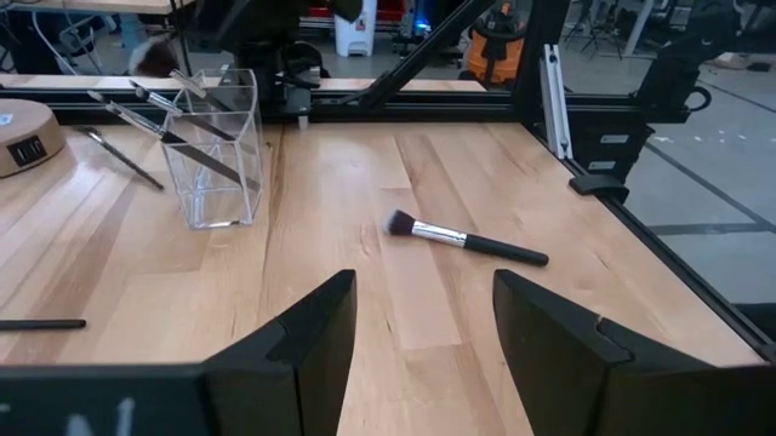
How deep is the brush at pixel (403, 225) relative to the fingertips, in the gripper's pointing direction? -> 221 millimetres
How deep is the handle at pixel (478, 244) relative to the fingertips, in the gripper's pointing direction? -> 206 millimetres
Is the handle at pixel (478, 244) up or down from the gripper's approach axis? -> down
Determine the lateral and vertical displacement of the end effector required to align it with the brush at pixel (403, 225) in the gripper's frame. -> left 1 millimetre, down 64 millimetres
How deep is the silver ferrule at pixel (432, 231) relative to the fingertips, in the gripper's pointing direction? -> 218 millimetres
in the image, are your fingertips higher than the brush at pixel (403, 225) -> no
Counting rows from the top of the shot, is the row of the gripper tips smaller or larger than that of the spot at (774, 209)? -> larger
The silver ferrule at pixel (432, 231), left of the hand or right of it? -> right
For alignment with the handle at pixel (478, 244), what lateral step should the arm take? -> right 62 millimetres
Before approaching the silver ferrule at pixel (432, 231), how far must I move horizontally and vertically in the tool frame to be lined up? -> right 24 millimetres, down 68 millimetres
